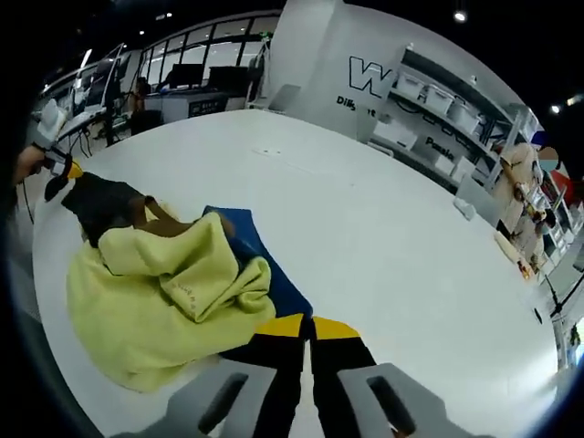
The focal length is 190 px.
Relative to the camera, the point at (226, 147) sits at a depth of 43 centimetres.
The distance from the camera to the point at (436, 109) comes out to 128 centimetres.
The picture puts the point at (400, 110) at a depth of 188 centimetres.
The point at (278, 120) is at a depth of 80 centimetres.
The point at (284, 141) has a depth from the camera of 55 centimetres.
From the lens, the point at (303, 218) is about 29 centimetres away.
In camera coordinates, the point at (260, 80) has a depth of 186 centimetres.
